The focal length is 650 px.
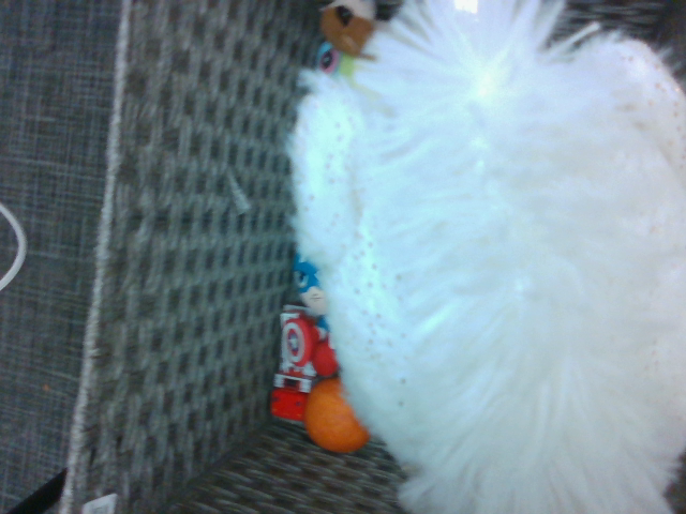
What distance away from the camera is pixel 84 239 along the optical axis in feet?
1.28
